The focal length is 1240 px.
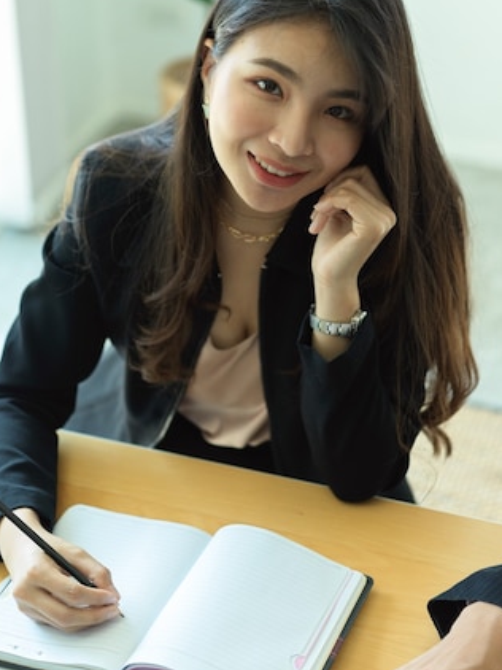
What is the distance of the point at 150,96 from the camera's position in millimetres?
3868

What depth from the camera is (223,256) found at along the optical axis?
1573 mm

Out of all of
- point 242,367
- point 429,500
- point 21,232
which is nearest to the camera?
point 242,367

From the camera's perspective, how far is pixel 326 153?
136 centimetres

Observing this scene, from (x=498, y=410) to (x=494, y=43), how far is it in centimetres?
129

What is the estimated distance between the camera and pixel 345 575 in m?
1.24

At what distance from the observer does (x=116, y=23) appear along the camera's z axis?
376 cm

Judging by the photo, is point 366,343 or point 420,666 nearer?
point 420,666

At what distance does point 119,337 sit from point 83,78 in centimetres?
227

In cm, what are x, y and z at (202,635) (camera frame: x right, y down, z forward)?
(-4, 27, 113)

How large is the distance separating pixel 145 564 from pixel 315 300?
411mm

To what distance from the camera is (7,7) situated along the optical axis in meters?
2.94

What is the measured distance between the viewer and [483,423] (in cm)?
270

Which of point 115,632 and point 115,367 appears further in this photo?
point 115,367

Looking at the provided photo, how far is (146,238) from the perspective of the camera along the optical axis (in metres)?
1.53

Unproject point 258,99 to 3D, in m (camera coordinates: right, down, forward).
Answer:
(0.01, -0.26, 1.34)

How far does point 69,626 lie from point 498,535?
0.45 m

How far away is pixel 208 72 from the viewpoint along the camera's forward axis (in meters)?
1.42

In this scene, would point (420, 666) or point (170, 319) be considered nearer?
point (420, 666)

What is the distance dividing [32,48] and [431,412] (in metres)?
1.89

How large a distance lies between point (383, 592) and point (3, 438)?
1.46ft

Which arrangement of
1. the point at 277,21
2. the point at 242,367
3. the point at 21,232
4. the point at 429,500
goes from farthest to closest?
the point at 21,232
the point at 429,500
the point at 242,367
the point at 277,21

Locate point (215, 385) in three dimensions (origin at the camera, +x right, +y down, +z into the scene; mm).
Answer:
(-47, 65, 1637)
